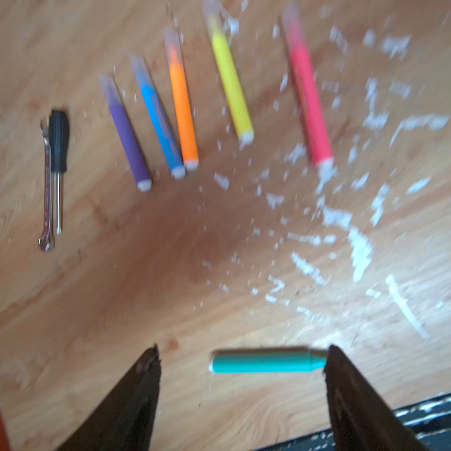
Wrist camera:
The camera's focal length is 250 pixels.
**Should you shift left or right to be lined up with the pink pen at (320, 147)?**
right

**In which lateral direction, left or right, does the pen cap at (172, 40) sit relative to the gripper?**
left

**Work out how far the gripper fingertips are from the green pen at (239, 360). (in millimetres) Digits only.**
166

